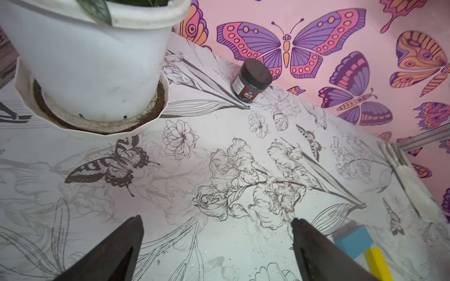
Q1. If the jaws kept going straight ahead, would they pass within 30 millimeters of the black jar at (252,81)?
[a] No [b] Yes
A1. [a] No

Q2. I need to line up with the blue block at (357,242). How far sideways?
[a] right: 242 millimeters [b] left: 242 millimeters
A2. [a] right: 242 millimeters

Q3. How should I move, left or right, to get my gripper in line with the yellow block at (372,254)?
[a] right [b] left
A3. [a] right

Q4. End effector frame, image vertical: up or down toward the blue block at (357,242)?
[a] down [b] up
A4. [a] down

Q5. Give me the depth of the blue block at (357,242).
[a] 596 millimeters [b] 277 millimeters [c] 406 millimeters [d] 873 millimeters
A5. [b] 277 millimeters

Q6. Project the fingertip-to-yellow block at (372,254) vector onto the approach axis: how long is it?
[a] 176 millimeters [b] 554 millimeters [c] 99 millimeters [d] 312 millimeters
A6. [c] 99 millimeters

